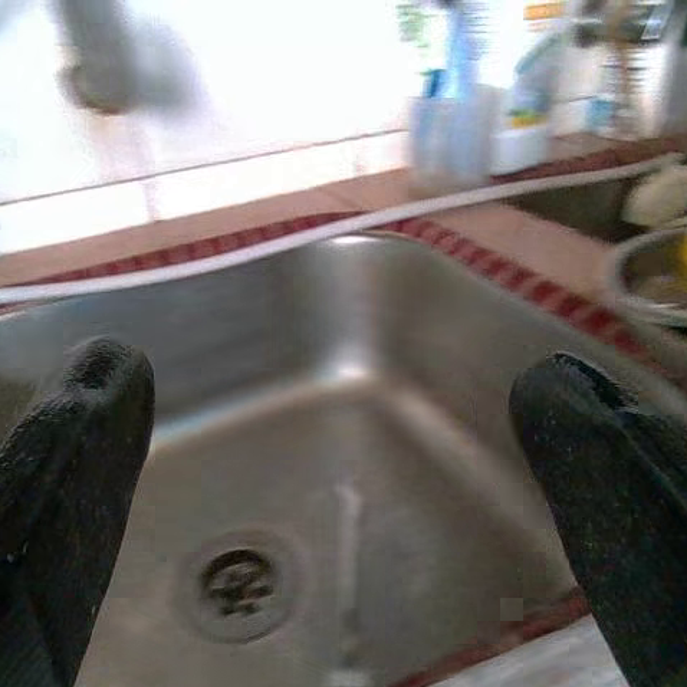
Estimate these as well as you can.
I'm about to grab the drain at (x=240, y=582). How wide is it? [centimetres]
about 7.1 cm

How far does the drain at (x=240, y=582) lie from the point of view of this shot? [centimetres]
about 35.8 cm

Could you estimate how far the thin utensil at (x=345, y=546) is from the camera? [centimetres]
about 37.5 cm

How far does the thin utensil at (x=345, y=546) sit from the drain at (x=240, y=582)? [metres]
about 0.070 m

